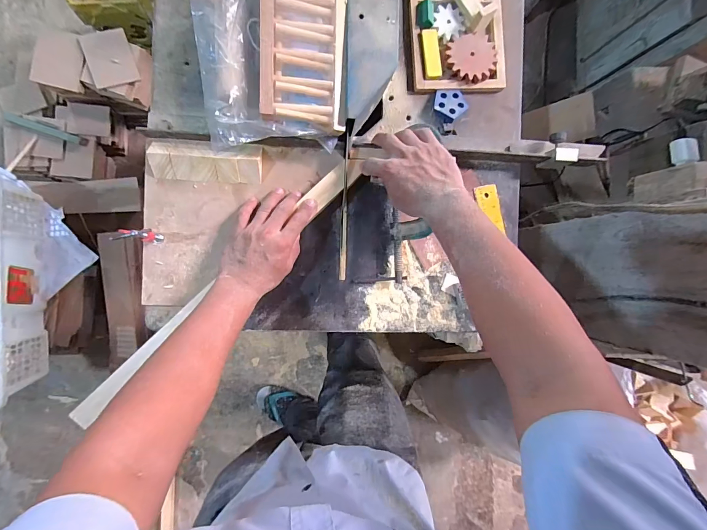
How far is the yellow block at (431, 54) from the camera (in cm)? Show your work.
Edges: (428, 28), (434, 79)
True size ≈ 8.3 cm
Apparent size = √((434 - 428)² + (79 - 28)²) = 51 px
Focal length ≈ 340 px
Depth = focal length × true size / apparent size = 340 × 8.3 / 51 = 55.3 cm
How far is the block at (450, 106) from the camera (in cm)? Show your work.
Edges: (433, 106), (468, 106)
True size ≈ 5.9 cm
Apparent size = 468 - 433 = 35 px
Depth = focal length × true size / apparent size = 340 × 5.9 / 35 = 57.3 cm
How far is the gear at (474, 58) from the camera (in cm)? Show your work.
Edges: (446, 58), (497, 59)
True size ≈ 8.5 cm
Apparent size = √((497 - 446)² + (59 - 58)²) = 51 px
Depth = focal length × true size / apparent size = 340 × 8.5 / 51 = 56.7 cm
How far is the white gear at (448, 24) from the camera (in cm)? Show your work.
Edges: (438, 4), (456, 37)
True size ≈ 6.2 cm
Apparent size = √((456 - 438)² + (37 - 4)²) = 38 px
Depth = focal length × true size / apparent size = 340 × 6.2 / 38 = 55.5 cm
